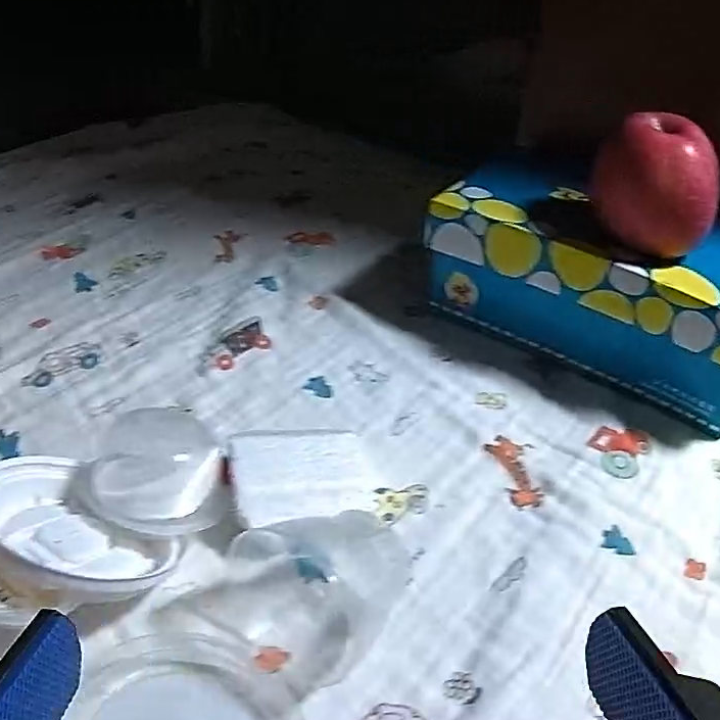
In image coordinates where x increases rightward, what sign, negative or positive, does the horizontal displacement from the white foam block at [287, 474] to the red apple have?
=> Positive.
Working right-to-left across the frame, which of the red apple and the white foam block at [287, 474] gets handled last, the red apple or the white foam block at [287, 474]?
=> The white foam block.
